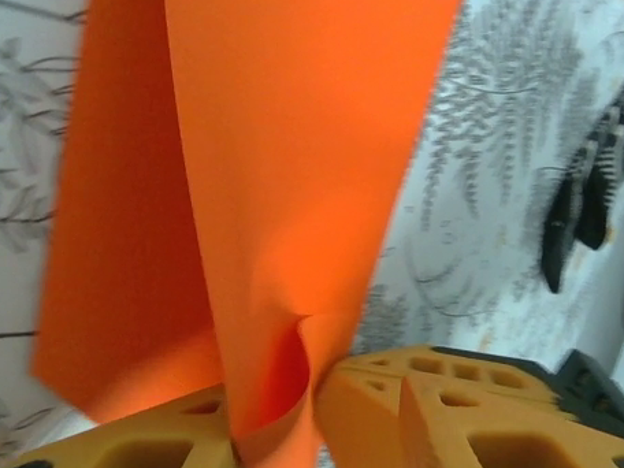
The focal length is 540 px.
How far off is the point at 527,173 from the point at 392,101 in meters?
0.137

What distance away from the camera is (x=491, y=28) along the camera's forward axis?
6.56 inches

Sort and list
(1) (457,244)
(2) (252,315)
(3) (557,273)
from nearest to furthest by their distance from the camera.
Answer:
(2) (252,315)
(1) (457,244)
(3) (557,273)

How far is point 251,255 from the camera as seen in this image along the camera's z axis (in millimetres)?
111

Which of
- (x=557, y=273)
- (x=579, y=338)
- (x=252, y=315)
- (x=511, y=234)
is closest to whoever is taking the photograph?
(x=252, y=315)

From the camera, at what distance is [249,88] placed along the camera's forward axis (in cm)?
9.7

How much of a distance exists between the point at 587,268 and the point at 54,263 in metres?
0.481

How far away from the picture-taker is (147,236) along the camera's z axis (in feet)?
0.301

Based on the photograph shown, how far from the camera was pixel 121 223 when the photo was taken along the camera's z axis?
0.286ft

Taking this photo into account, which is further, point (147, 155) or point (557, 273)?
point (557, 273)

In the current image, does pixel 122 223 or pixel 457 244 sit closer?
pixel 122 223

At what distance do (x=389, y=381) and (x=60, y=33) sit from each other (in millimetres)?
119

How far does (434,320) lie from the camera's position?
0.215 metres

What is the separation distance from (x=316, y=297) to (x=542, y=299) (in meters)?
0.273

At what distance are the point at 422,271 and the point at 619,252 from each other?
0.525 metres

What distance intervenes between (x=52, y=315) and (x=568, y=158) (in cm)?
28.1

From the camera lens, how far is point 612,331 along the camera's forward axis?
63.6 centimetres

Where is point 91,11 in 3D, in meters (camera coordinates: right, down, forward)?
(-0.030, -0.030, 0.071)

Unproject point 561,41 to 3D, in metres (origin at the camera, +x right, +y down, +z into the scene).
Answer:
(0.106, -0.082, 0.222)

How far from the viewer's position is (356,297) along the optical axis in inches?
6.05

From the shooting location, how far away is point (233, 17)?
0.290ft

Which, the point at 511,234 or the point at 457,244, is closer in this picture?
the point at 457,244

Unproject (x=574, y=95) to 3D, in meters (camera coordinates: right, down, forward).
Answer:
(0.131, -0.069, 0.262)
